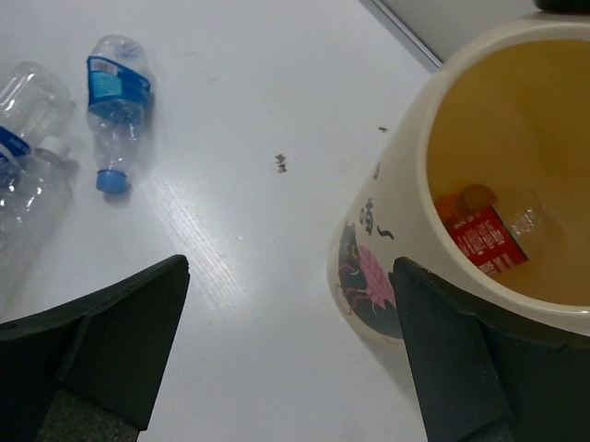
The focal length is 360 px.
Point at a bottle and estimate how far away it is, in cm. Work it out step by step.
Location: (120, 87)
Edge pixels: (87, 114), (145, 114)
Apparent size = 145 − 87 = 58 px
True size ≈ 7.2 cm
Depth = focal length × true size ÷ apparent size = 360 × 7.2 ÷ 58 = 44.7 cm
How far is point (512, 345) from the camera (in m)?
0.065
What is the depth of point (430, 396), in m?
0.106
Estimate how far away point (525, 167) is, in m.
0.288
